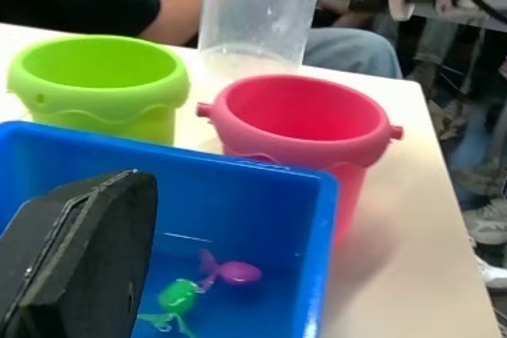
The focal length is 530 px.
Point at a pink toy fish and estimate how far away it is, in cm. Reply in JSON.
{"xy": [237, 273], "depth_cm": 30.0}
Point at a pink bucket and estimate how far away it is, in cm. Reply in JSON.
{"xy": [290, 120], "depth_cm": 38.2}
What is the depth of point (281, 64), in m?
0.46
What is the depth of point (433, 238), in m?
0.39
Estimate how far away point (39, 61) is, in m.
0.35
